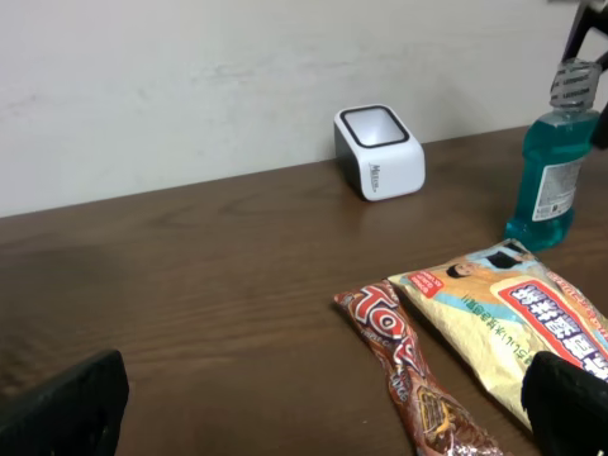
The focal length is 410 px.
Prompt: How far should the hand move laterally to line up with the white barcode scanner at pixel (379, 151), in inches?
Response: My estimate is 2.7 inches to the right.

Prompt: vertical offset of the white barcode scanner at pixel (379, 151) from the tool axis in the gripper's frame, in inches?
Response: The gripper should go 2.4 inches down.

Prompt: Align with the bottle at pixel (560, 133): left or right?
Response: Going by the photo, right.

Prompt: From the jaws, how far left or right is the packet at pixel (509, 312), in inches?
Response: Close to 5.1 inches to the right.

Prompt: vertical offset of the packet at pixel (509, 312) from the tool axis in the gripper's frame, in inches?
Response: Move the gripper 4.1 inches down.

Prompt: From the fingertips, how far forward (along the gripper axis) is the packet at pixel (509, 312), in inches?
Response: About 6.2 inches, forward only.

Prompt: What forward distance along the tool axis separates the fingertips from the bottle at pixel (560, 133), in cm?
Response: About 27.5 centimetres, forward only.

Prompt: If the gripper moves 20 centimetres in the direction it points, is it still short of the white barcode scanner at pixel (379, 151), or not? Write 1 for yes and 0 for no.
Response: 1

